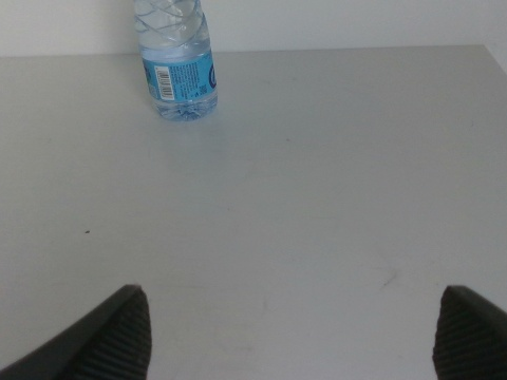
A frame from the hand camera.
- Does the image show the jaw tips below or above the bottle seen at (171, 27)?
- Below.
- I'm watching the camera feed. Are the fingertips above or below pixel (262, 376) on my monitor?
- Above.
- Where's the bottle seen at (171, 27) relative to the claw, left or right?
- Left.
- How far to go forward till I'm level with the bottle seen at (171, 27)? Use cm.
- 33.8cm.
